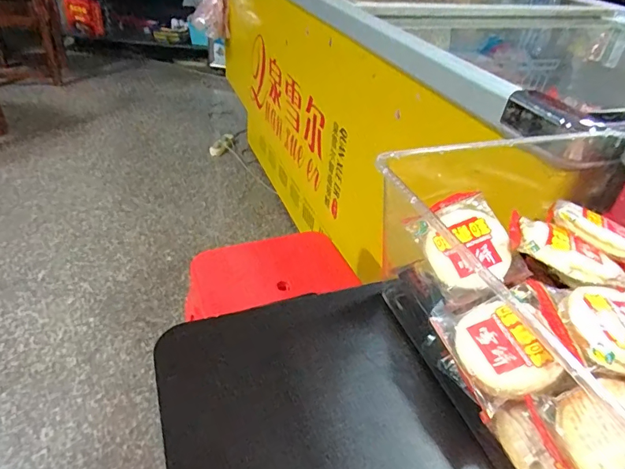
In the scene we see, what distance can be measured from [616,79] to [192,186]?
1.898 metres

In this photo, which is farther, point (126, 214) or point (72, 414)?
point (126, 214)

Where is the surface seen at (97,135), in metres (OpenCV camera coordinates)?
(-1.091, -0.502, 2.271)

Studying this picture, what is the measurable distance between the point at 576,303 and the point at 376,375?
0.545 feet

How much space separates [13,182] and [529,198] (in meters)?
2.017

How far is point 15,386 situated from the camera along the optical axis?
111.9 centimetres

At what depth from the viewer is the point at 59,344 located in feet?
4.075

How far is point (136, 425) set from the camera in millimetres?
1097

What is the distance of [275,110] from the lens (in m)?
1.580

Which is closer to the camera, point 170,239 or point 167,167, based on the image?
point 170,239

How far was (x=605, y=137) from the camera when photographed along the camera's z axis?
47.6 cm

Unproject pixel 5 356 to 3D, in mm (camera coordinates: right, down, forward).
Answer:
(-819, 324, 1195)

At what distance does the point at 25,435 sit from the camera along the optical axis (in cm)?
103.5

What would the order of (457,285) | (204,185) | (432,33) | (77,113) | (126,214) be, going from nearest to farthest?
(457,285)
(432,33)
(126,214)
(204,185)
(77,113)

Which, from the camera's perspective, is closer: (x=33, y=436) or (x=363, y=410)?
(x=363, y=410)

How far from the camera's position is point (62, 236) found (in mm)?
1627

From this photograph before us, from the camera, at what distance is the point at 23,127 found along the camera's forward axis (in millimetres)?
2158

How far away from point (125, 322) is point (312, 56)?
3.150 ft

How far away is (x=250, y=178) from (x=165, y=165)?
1.332 ft

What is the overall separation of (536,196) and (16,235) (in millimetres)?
1676

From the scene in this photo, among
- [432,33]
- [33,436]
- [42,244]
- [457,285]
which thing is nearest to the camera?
[457,285]

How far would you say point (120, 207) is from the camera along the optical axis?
1816mm

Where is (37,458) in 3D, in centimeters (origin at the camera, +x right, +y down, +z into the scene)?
(-61.3, 50.0, 99.7)
